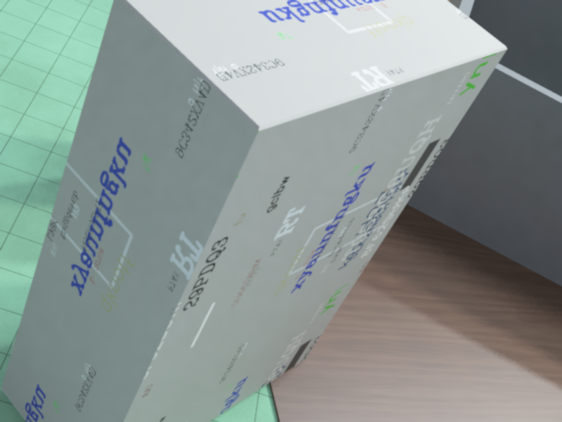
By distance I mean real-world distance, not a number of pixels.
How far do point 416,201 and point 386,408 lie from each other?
0.184 m

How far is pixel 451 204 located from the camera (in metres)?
0.594

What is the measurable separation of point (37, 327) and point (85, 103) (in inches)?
4.31

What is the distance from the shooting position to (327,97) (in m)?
0.257

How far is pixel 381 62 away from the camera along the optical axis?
28.6cm

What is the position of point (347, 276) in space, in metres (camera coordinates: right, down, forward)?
(0.031, 0.031, 0.405)

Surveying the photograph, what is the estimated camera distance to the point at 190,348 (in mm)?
318

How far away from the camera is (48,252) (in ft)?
1.057

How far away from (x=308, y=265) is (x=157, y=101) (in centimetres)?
11.8

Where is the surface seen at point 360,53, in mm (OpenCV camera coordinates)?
(27, -52, 285)

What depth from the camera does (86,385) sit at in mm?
333

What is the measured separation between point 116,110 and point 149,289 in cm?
6.1

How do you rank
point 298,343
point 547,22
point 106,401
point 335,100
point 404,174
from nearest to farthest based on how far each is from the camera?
point 335,100
point 106,401
point 404,174
point 298,343
point 547,22

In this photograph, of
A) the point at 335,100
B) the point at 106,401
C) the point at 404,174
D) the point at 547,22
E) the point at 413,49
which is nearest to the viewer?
the point at 335,100

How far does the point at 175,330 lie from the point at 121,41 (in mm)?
99

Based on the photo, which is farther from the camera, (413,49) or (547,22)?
(547,22)

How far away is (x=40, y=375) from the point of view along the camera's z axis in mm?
355

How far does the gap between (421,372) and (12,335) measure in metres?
0.226

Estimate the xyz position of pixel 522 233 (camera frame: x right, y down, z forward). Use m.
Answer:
(0.166, 0.016, 0.590)

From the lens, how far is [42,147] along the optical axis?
50.8 cm

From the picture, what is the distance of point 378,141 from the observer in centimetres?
30.6

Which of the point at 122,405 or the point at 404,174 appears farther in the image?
the point at 404,174

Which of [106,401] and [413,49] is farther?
[106,401]
